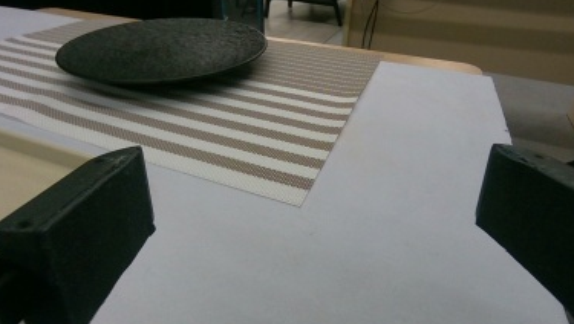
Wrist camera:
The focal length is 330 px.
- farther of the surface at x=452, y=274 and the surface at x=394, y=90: the surface at x=394, y=90
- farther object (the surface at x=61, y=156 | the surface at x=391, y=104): the surface at x=391, y=104
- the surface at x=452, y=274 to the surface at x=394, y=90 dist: 20.5 centimetres
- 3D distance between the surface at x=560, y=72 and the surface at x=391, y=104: 144.2 centimetres
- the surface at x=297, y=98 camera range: 30.0 centimetres
